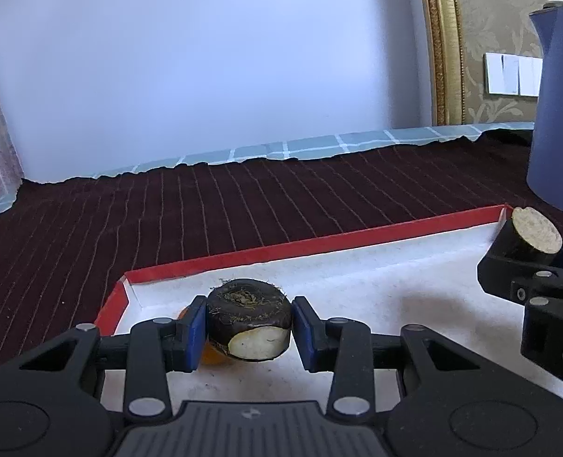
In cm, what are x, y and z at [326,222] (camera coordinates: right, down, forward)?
(4.4, -0.5, 33.5)

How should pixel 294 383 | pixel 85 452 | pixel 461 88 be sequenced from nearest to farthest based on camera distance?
pixel 85 452
pixel 294 383
pixel 461 88

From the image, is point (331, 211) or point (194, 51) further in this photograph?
point (194, 51)

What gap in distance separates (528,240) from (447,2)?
0.65 metres

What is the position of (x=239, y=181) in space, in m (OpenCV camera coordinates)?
(-0.054, -0.061, 0.449)

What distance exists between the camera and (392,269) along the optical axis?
25.6cm

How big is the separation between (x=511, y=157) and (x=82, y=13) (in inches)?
39.49

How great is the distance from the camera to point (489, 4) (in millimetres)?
523

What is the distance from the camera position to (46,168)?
2.983 ft

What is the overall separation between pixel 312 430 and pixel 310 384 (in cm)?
13.7

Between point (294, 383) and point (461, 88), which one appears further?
point (461, 88)

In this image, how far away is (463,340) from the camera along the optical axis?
18.8cm

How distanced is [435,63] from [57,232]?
73.4 cm

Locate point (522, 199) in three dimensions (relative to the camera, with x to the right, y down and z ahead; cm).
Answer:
(27.5, -3.0, 32.5)

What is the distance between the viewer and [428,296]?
0.23 m

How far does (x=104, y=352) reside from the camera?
0.281ft

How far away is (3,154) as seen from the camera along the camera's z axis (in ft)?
2.85

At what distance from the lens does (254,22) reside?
2.272 ft

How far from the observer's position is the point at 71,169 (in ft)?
2.98

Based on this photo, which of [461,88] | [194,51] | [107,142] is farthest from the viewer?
[107,142]

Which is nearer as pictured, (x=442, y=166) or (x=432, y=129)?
(x=442, y=166)

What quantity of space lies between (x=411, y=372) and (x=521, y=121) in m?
0.82

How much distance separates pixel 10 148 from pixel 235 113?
0.78 m
